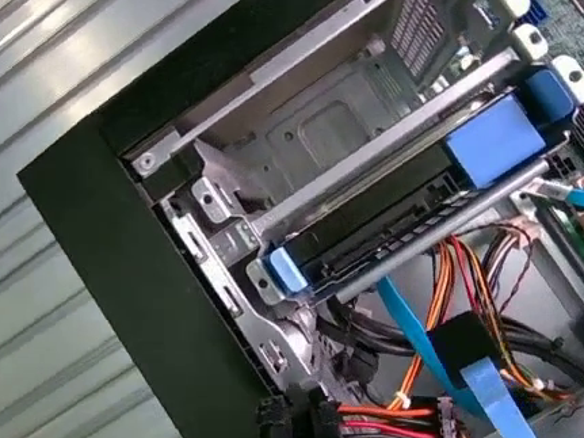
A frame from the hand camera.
Is point (408, 208) out past 0.1 metres from the camera? Answer yes or no.

yes

How far are point (550, 256) and point (33, 27) from each other? Measure in meters. Just the number.

0.370

Please identify which of point (384, 311) and the disk at pixel (394, 220) is nearest the camera.

disk at pixel (394, 220)

